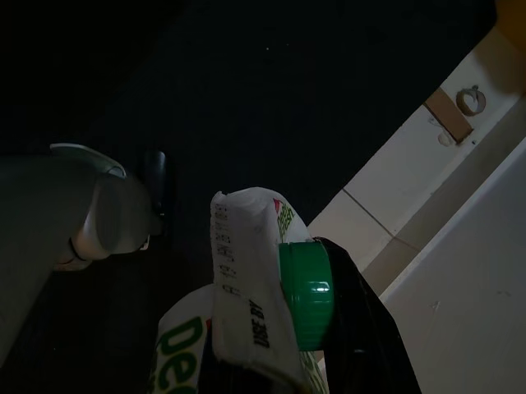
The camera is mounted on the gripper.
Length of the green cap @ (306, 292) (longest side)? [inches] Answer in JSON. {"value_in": 0.9}
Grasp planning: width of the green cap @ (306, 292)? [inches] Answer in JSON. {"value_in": 0.4}
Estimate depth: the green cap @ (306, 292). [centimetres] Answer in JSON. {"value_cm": 7.0}
